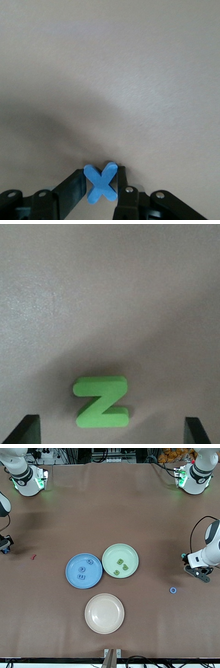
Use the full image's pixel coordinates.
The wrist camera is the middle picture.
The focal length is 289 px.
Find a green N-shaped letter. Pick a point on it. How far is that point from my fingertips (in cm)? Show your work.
Where the fingertips would meet: pixel (111, 434), depth ~ 16.4 cm
Green N-shaped letter: pixel (102, 401), depth ~ 16.9 cm
Forward = object depth - fingertip depth = 16.9 - 16.4 = 0.5 cm
Right of the fingertips ~ -0.6 cm
Down from the fingertips ~ -1.8 cm
Straight-line distance = sqrt(forward**2 + right**2 + down**2) = sqrt(0.5**2 + (-0.6)**2 + (-1.8)**2) = 2.0 cm
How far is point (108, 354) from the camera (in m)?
0.171
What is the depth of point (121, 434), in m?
0.181
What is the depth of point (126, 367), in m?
0.173
